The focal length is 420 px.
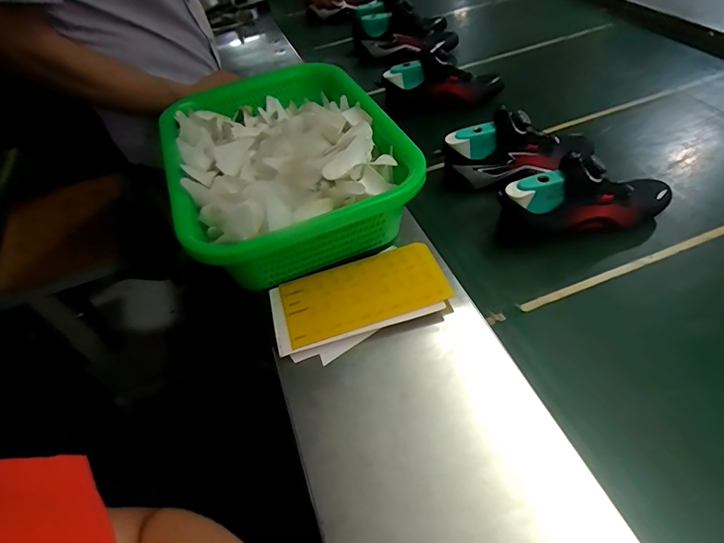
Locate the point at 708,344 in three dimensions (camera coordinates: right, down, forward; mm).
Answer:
(388, 82, 467)

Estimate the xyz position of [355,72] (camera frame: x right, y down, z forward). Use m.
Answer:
(-0.016, -0.476, 0.996)

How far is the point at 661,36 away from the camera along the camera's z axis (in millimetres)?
911

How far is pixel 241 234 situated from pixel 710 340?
533 millimetres

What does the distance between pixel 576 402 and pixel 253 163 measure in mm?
481

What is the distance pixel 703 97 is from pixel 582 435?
2.355ft

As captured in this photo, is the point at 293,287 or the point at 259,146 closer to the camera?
the point at 293,287

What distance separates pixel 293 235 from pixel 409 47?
2.438ft

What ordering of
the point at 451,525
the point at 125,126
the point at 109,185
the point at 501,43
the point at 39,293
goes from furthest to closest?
the point at 501,43 → the point at 109,185 → the point at 39,293 → the point at 125,126 → the point at 451,525

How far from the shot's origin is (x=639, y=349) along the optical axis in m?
0.473

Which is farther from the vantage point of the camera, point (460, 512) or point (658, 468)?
point (658, 468)

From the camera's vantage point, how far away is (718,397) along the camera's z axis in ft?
1.418

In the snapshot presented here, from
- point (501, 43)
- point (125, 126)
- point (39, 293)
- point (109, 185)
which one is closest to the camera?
point (125, 126)

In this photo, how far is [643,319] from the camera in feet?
1.608

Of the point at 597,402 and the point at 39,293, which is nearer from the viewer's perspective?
the point at 597,402

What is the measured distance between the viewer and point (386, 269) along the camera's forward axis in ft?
1.673

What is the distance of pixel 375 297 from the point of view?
1.594ft

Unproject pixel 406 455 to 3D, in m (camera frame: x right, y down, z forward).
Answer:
(0.042, 0.172, 0.390)

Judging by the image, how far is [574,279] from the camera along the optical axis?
0.527m

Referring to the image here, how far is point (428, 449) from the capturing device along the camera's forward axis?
39.1cm

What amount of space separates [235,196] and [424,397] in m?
0.314

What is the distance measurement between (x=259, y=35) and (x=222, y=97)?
784 mm

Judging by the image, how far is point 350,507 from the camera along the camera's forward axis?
361 mm
